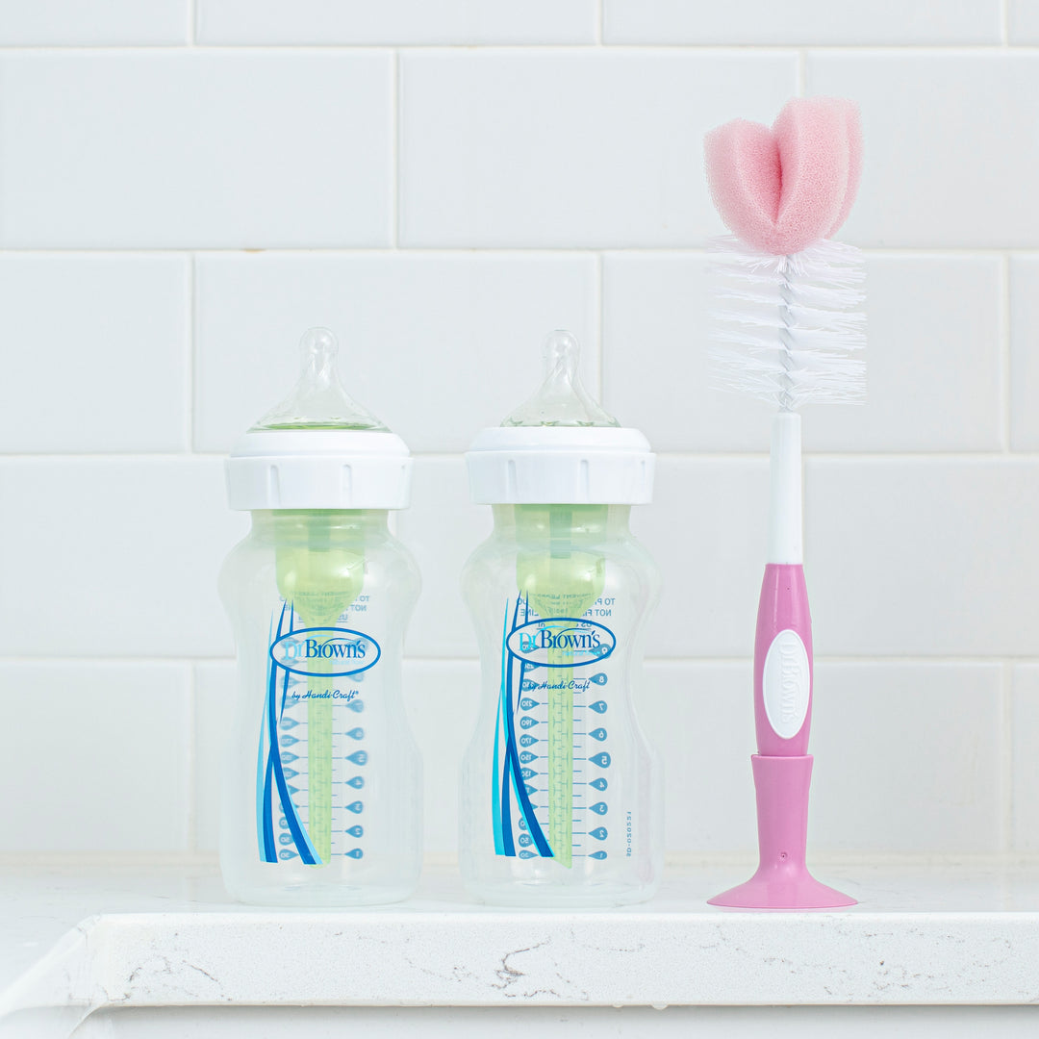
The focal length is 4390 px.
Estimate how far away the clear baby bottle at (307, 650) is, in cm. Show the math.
Endpoints: (321, 327), (317, 905)
Real size ~ 18.7 cm
Size in the image = sqrt((321 - 317)**2 + (905 - 327)**2) = 578 px
Distance from the camera = focal length * real size / size in the image = 4390 * 18.7 / 578 = 142.0 cm
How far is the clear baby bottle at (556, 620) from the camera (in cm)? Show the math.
Endpoints: (560, 331), (556, 905)
Real size ~ 18.5 cm
Size in the image = sqrt((560 - 556)**2 + (905 - 331)**2) = 574 px
Distance from the camera = focal length * real size / size in the image = 4390 * 18.5 / 574 = 141.5 cm
